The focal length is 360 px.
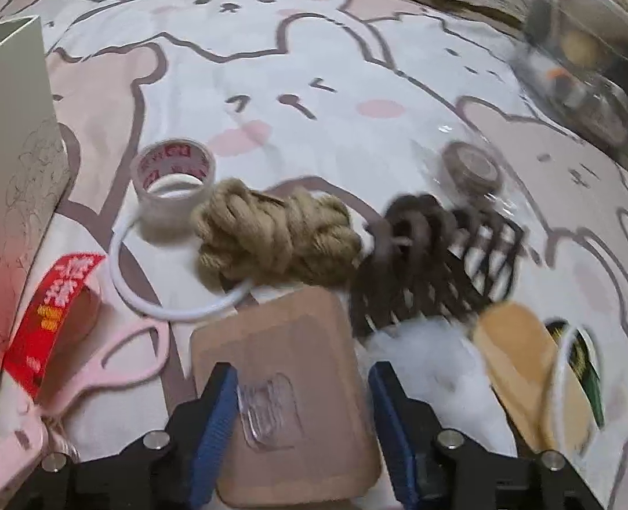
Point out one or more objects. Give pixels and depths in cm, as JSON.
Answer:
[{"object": "adhesive hook", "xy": [289, 400], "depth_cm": 11.2}, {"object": "bedsheet", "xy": [304, 76], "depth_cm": 29.3}]

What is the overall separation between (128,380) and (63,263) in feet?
0.212

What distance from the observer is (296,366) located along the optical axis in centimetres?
11.5

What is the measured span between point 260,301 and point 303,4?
1.412 feet

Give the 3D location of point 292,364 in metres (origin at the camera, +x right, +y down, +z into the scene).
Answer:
(-0.007, 0.037, 0.116)

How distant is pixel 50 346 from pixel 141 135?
0.168 meters

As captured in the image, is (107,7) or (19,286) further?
(107,7)

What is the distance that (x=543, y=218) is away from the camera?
0.254m

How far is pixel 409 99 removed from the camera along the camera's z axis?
304mm

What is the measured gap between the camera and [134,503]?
0.163ft

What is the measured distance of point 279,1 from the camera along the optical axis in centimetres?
39.1

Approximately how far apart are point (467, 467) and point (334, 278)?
118 mm

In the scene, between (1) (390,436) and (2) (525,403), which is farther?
(2) (525,403)

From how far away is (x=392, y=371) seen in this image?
4.11 inches

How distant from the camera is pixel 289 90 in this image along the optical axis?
0.906 feet

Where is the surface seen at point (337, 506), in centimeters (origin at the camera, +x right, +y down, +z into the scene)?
(1.1, 10.3, 12.1)

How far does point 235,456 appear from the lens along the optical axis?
0.112 metres

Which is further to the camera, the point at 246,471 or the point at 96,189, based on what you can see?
the point at 96,189
